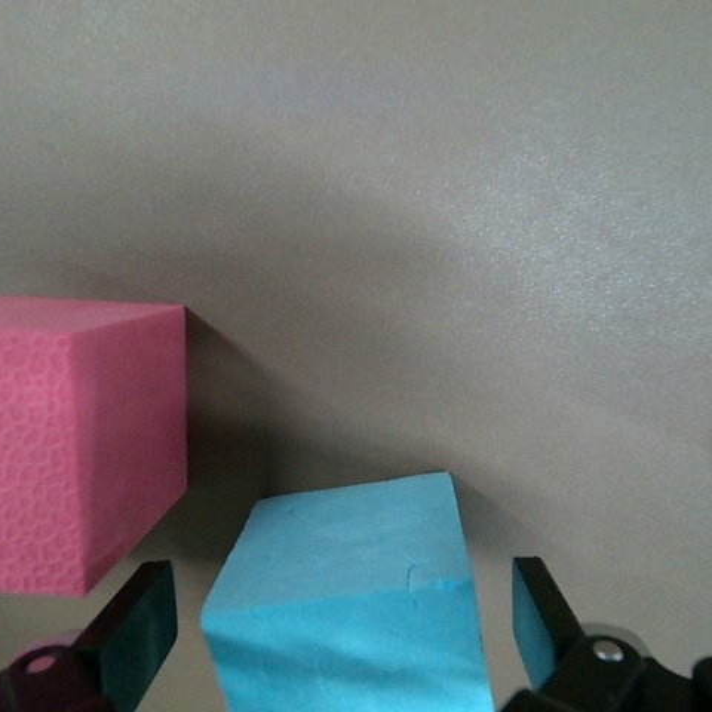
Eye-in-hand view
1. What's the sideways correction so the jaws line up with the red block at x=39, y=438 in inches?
left 2.3
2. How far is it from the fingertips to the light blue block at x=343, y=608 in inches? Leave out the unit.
1.8
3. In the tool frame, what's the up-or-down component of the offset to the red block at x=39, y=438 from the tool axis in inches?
up 1.9
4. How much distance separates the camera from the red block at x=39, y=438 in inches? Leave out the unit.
4.5
